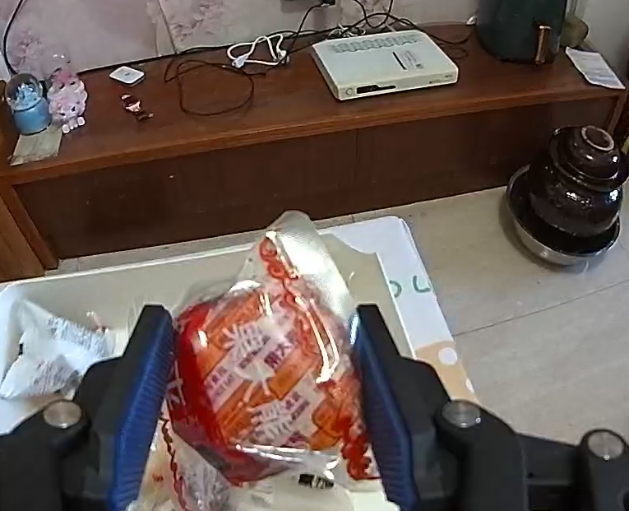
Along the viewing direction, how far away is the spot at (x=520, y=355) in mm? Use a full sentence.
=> Looking through the camera, the spot at (x=520, y=355) is about 1129 mm away.
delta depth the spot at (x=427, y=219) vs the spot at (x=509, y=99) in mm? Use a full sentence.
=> From the viewpoint, the spot at (x=427, y=219) is farther than the spot at (x=509, y=99) by approximately 228 mm.
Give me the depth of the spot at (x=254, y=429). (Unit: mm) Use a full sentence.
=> From the viewpoint of this photo, the spot at (x=254, y=429) is 107 mm away.
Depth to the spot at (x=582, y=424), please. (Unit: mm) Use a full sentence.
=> The spot at (x=582, y=424) appears at a camera distance of 1012 mm.
